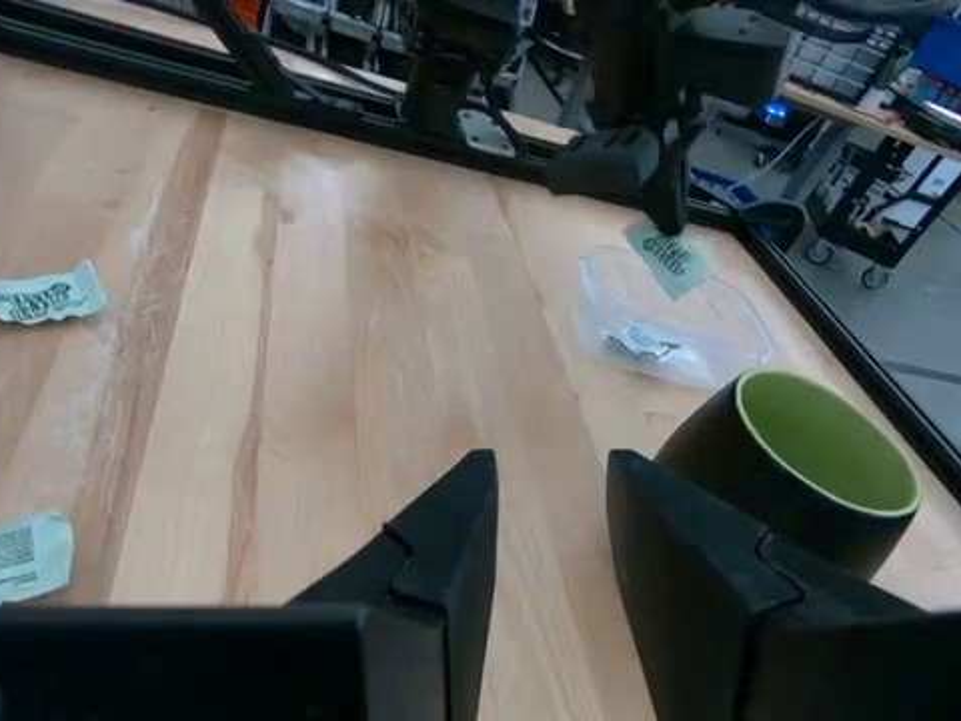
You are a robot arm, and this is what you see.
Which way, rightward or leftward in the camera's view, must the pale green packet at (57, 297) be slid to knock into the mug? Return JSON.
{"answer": "rightward"}
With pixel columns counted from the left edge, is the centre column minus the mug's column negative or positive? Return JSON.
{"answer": "negative"}
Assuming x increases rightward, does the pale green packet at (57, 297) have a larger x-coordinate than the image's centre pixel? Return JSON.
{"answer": "no"}
